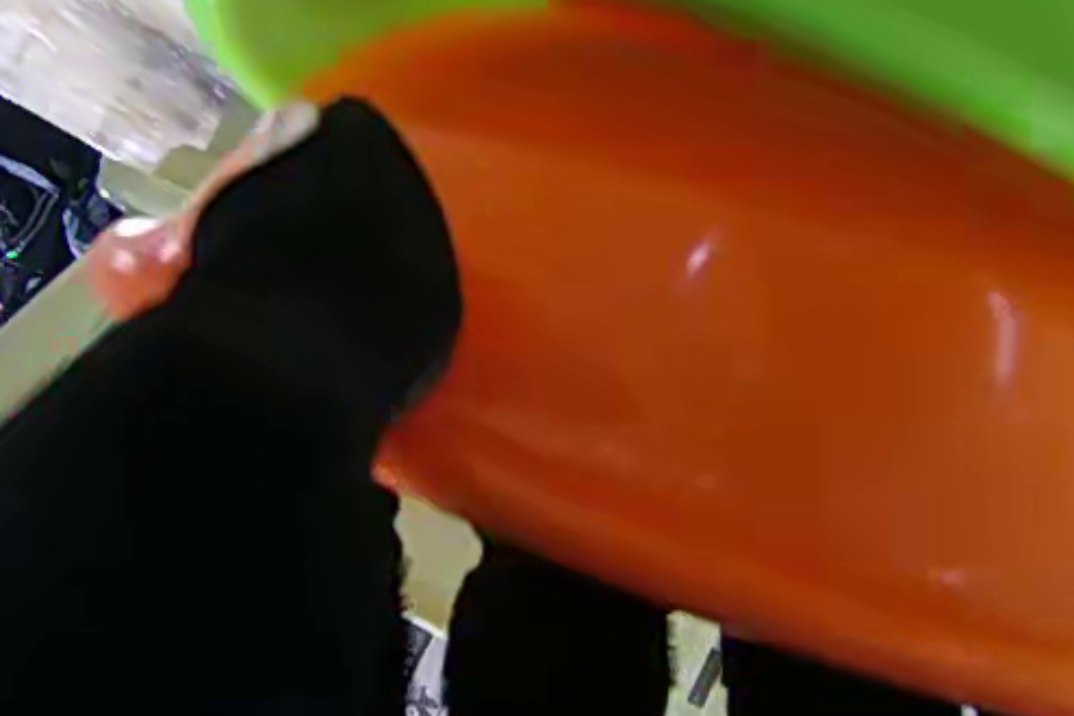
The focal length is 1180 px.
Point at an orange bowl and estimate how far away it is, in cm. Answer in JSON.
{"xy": [853, 395], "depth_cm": 10.5}
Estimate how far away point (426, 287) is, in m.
0.09
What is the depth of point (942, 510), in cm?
10.4
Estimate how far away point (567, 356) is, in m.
0.11
